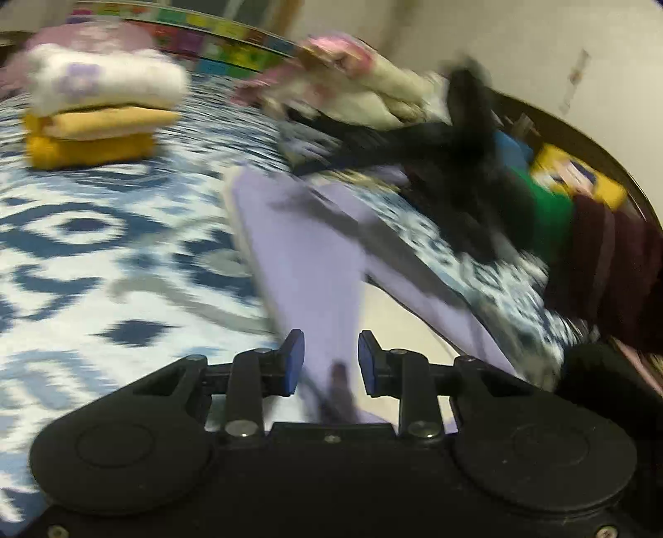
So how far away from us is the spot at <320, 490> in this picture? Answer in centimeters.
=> Close to 4.5 cm.
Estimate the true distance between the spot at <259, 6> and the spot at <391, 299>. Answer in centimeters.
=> Approximately 190.3 cm.
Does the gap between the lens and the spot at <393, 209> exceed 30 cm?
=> Yes
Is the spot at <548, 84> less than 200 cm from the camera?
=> Yes
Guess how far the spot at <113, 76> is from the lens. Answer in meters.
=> About 0.228 m.
